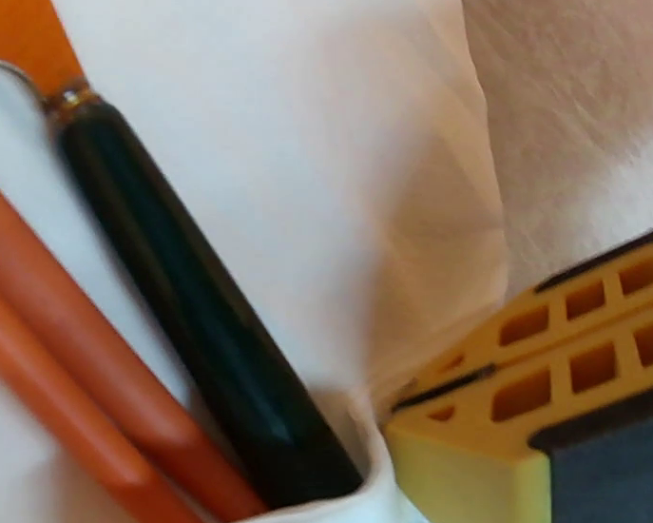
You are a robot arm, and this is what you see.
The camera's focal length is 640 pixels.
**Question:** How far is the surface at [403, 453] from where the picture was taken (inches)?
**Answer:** 3.9

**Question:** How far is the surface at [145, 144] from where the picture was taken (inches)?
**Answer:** 3.4

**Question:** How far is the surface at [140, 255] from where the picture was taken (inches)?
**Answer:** 3.1

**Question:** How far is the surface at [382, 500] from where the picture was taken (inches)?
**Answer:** 3.6

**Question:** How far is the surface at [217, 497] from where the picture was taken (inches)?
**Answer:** 3.3

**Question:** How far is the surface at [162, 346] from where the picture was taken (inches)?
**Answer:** 3.4

